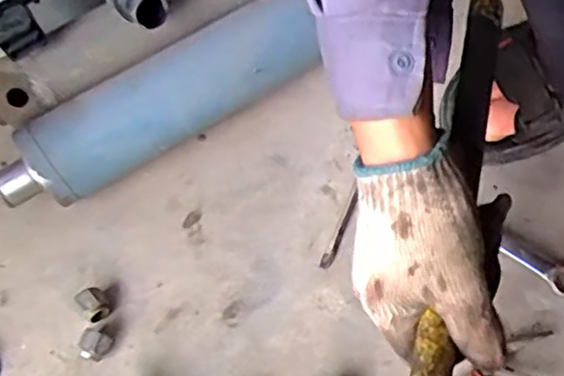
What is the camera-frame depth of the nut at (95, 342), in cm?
52.7
